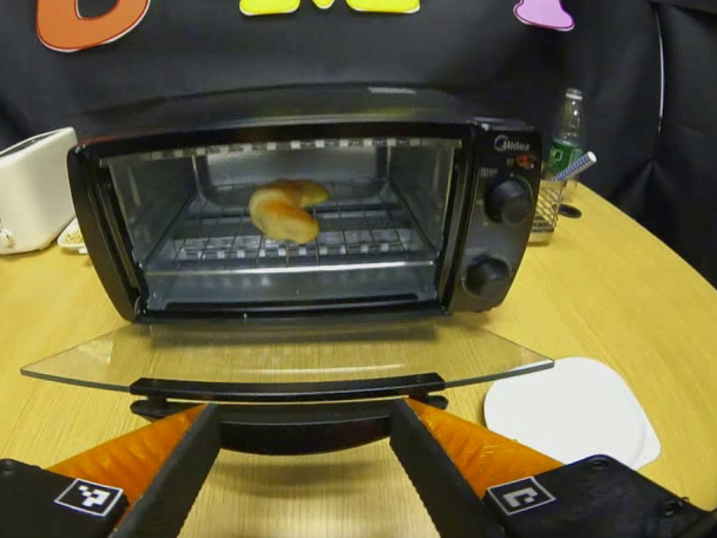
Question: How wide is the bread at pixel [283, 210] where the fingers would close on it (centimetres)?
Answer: Approx. 6.1cm.

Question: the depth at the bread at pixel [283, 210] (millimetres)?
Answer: Approx. 322mm.

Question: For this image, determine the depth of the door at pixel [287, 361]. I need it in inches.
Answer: Approx. 11.3in.

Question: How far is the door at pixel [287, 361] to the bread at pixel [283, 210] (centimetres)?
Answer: Approx. 14.4cm.

